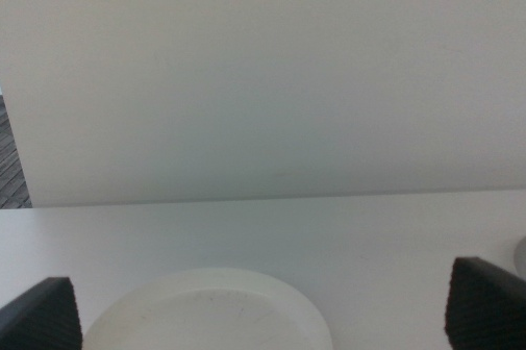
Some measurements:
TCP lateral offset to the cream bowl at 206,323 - Left by 3.4 centimeters.
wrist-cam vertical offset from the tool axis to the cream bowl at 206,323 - Down by 17.5 centimeters.
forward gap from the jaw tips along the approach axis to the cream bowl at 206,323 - 21.8 centimeters.
